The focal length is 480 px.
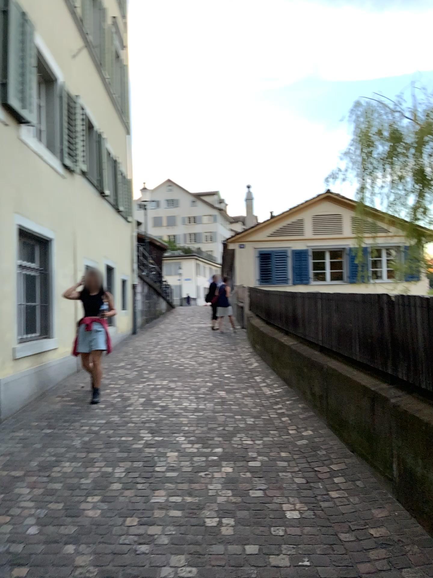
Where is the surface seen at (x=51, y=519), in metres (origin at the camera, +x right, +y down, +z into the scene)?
(-1.00, 1.44, 2.94)

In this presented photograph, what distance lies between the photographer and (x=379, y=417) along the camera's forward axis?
3.33 m

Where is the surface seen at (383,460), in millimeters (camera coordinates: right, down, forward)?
(1132, 1198, 3252)

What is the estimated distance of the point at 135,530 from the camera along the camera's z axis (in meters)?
2.82

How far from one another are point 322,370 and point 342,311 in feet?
2.47

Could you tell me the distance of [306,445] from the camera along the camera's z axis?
4.17m

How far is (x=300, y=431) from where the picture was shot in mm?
4516

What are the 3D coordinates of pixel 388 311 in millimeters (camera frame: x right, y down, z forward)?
(1211, 203, 3389)

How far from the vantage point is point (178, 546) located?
2.66 meters

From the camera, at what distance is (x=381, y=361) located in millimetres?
3520

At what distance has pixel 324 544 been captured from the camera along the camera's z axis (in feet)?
8.81

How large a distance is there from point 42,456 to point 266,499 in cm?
192

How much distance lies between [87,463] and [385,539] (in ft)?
7.43

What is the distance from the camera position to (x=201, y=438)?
173 inches

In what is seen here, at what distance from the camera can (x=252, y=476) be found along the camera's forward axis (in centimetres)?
357
